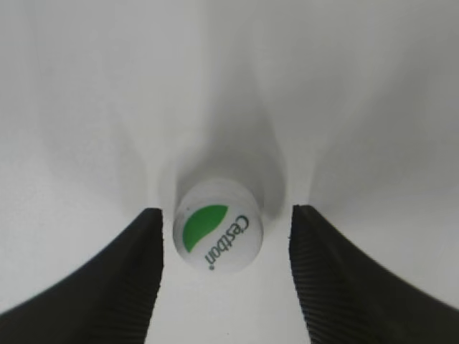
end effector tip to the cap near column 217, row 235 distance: 0.5 cm
